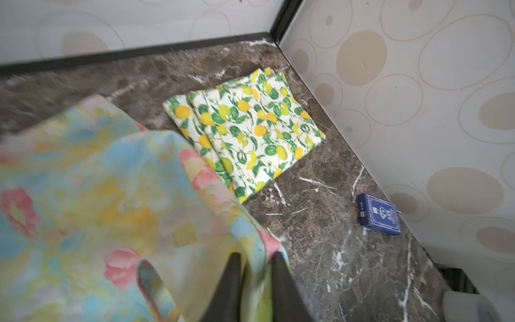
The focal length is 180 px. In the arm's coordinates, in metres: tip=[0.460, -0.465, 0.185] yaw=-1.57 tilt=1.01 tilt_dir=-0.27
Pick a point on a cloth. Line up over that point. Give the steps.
Cloth: at (261, 132)
Where the gripper would land: (254, 265)
Offset right in the picture ≈ 0.067 m
Offset up in the picture ≈ 0.181 m
Picture right, in the arm's axes = (cos(yaw), sin(yaw)) = (cos(-1.57), sin(-1.57)) = (0.001, -1.000)
Picture up, in the arm's axes = (-sin(yaw), cos(yaw)) = (1.000, 0.001)
Move = offset right · picture right + offset up · picture up = 0.067 · (0.001, -1.000) + 0.181 · (1.000, 0.001) = (0.181, -0.067) m
Goal = tip + move = (0.460, -0.465) + (0.181, -0.067) = (0.641, -0.532) m
Distance to move = √(0.181² + (-0.067)²) = 0.193 m
Already lined up (within 0.02 m)? 0.193 ≥ 0.02, so no
